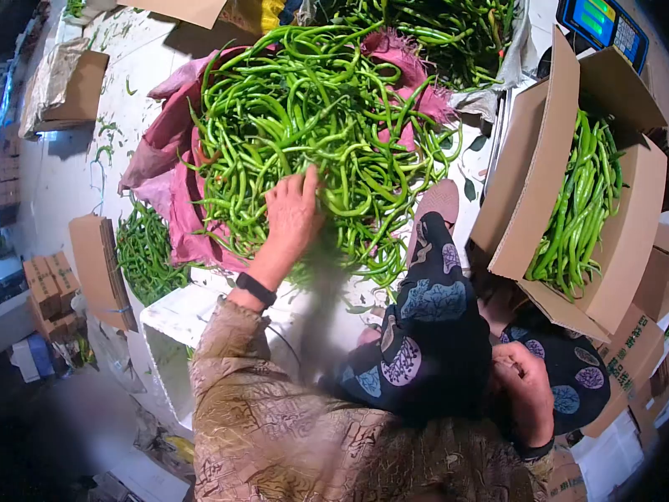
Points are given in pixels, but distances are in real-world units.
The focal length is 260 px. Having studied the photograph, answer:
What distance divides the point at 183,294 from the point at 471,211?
0.85m

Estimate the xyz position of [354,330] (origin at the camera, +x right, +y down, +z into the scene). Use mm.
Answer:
(56, 215, 673)

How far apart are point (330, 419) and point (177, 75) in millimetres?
733

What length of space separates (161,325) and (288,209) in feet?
1.57

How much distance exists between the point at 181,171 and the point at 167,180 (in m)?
0.07

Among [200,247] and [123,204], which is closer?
[200,247]

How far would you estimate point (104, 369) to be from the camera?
1.32 meters

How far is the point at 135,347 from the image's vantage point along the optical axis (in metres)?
1.06

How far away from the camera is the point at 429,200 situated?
550 mm

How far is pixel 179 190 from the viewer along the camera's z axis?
63.4cm

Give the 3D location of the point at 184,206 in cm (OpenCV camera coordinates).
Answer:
(-42.7, -12.3, 63.4)

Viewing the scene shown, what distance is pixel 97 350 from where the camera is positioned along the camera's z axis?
50.08 inches

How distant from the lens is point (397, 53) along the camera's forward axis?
40.5 cm

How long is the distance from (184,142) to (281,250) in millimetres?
530

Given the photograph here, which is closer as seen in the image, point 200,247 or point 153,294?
point 200,247

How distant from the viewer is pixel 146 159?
0.55m

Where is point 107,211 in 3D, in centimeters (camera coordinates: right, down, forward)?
(-103.8, -16.2, 82.1)

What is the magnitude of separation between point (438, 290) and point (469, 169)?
42.5 centimetres

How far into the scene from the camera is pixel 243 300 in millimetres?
343

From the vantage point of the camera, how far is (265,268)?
0.37m
